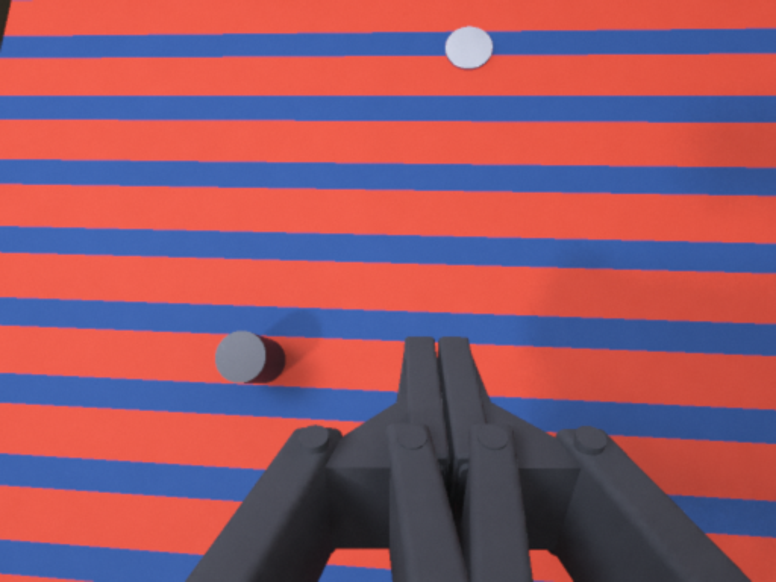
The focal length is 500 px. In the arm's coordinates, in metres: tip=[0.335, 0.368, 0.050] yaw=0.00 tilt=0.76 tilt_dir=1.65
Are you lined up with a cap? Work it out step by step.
Cap: at (249, 358)
Where the gripper would land if lowered straight down: (429, 384)
Gap right in the picture ≈ -0.066 m
Gap up in the picture ≈ 0.009 m
Picture right, in the arm's axes = (cos(yaw), sin(yaw)) = (cos(0.00), sin(0.00)) = (1.000, 0.000)
Picture up, in the arm's axes = (-sin(yaw), cos(yaw)) = (0.000, 1.000)
Move = gap right × picture right + gap up × picture up = -0.066 × (1.000, 0.000) + 0.009 × (0.000, 1.000) = (-0.066, 0.009) m
New position = tip + move = (0.335, 0.368) + (-0.066, 0.009) = (0.269, 0.377) m
Length of the move = √((-0.066)² + 0.009²) = 0.067 m
Lined up (within 0.02 m)? 0.067 ≥ 0.02, so no
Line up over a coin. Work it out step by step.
Coin: at (469, 49)
Where the gripper would land if lowered straight down: (429, 384)
Gap right in the picture ≈ 0.020 m
Gap up in the picture ≈ 0.151 m
Picture right, in the arm's axes = (cos(yaw), sin(yaw)) = (cos(0.00), sin(0.00)) = (1.000, 0.000)
Picture up, in the arm's axes = (-sin(yaw), cos(yaw)) = (0.000, 1.000)
Move = gap right × picture right + gap up × picture up = 0.020 × (1.000, 0.000) + 0.151 × (0.000, 1.000) = (0.020, 0.151) m
New position = tip + move = (0.335, 0.368) + (0.020, 0.151) = (0.355, 0.519) m
Length of the move = √(0.020² + 0.151²) = 0.152 m
Lined up before the move (within 0.02 m)? 0.152 ≥ 0.02, so no
